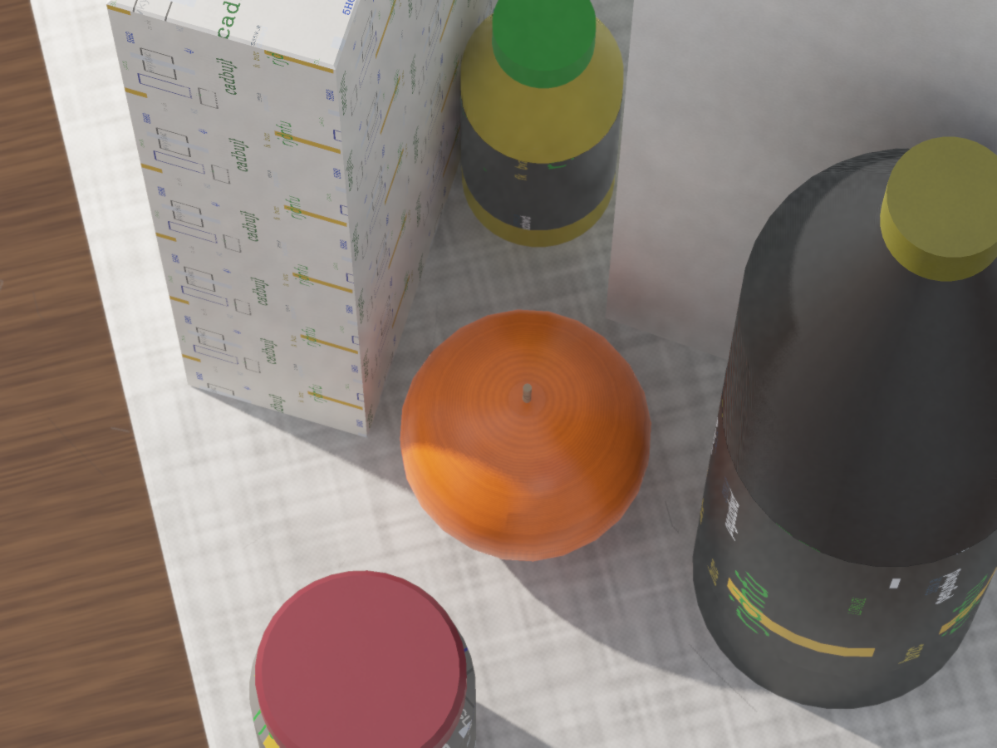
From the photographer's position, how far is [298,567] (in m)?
1.212

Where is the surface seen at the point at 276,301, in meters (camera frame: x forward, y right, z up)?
(1.128, -0.063, 0.021)

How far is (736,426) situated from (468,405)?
141mm

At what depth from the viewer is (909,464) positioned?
975 mm

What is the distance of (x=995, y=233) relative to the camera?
915 millimetres

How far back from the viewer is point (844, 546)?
3.415 ft

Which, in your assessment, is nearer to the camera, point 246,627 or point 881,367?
point 881,367

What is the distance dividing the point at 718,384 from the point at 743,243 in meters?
0.101

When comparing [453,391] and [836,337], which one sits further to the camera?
[453,391]

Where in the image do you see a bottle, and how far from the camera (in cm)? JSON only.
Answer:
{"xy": [858, 431], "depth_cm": 97.1}

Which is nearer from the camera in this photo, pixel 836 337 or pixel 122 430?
pixel 836 337

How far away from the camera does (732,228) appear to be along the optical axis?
1131mm

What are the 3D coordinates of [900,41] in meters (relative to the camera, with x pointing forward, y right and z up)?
(0.977, 0.099, 0.082)

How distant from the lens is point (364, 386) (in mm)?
1181

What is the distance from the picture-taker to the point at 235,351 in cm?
118.4

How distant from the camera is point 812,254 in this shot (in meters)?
0.966

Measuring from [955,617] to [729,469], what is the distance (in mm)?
102

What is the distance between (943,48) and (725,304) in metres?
0.229
